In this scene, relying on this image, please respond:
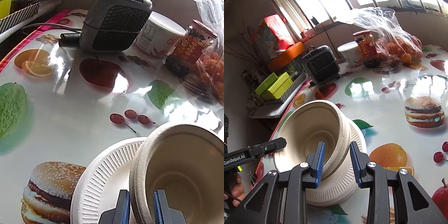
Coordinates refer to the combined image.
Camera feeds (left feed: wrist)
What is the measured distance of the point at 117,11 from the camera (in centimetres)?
27.4

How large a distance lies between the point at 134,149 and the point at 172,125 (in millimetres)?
58

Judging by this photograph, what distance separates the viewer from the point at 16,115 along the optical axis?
0.674 ft

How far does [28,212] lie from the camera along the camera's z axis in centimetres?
14.1

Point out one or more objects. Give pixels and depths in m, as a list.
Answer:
- white tub [159,35]: 0.385 m
- grey heater [117,23]: 0.295 m
- red-labelled jar [189,47]: 0.360 m
- white ribbed paper plate [96,187]: 0.156 m

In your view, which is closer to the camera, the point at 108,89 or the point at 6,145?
the point at 6,145

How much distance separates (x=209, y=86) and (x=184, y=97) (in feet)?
0.394

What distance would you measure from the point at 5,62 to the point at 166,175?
292 millimetres

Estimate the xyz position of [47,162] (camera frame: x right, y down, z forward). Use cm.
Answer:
(-7.0, 5.0, 18.1)

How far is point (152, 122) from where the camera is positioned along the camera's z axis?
270 mm

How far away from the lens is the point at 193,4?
51.9 centimetres

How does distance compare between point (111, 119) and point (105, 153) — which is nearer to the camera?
point (105, 153)

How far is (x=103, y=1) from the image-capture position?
25.6 cm

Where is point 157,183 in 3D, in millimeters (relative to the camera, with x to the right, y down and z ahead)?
(43, 67, 161)

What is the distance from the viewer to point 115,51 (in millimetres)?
360

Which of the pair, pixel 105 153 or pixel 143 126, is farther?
pixel 143 126

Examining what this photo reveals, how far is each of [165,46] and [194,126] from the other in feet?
0.990

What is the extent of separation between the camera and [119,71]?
33.3cm
